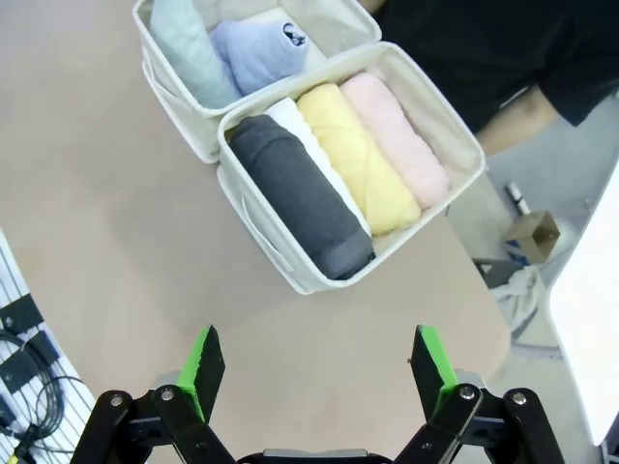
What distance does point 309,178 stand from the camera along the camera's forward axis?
35.9cm

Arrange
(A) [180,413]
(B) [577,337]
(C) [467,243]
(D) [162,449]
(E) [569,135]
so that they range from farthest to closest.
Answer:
(E) [569,135] → (C) [467,243] → (B) [577,337] → (D) [162,449] → (A) [180,413]

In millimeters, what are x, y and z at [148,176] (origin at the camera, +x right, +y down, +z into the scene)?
(-223, -90, 447)

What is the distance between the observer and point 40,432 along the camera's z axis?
44.6 cm

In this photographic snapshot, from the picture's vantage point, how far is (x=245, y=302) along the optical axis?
1.503ft

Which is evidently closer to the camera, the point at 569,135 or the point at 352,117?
the point at 352,117

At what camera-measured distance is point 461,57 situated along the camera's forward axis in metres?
0.467

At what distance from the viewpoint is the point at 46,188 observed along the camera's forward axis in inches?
15.95

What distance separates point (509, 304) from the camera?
108.5 cm

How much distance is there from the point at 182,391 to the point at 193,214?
0.388 metres

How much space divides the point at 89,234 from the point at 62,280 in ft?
0.252

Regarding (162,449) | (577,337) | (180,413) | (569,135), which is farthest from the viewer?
(569,135)

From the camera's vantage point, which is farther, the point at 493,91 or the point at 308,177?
the point at 493,91

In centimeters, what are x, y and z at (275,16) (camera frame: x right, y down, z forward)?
(-6.0, -39.1, 52.4)

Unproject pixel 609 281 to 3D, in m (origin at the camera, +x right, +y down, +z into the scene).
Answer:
(0.836, 0.112, 0.717)

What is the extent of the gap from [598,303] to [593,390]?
0.241m

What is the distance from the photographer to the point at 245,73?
0.413m

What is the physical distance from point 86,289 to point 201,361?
15.44 inches

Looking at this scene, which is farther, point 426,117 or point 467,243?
point 467,243

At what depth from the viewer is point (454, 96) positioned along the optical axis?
53.8 centimetres

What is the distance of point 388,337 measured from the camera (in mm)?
502

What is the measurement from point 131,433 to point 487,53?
586mm

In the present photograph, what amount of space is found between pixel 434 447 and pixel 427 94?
0.452 m
